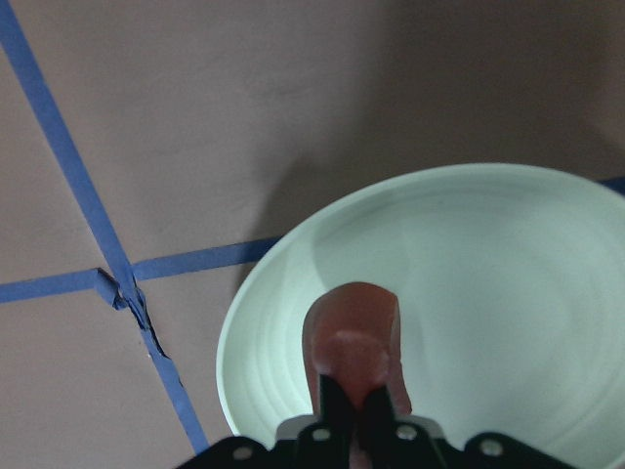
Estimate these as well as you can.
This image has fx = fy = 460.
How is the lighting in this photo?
Dim, with soft shadows.

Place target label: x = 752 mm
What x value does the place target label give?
The label gives an x value of 752 mm.

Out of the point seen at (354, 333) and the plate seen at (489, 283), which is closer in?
point seen at (354, 333)

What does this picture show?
A dark gripper is at a reddish-brown object over a pale round plate, on a brownish surface marked with strips of blue tape.

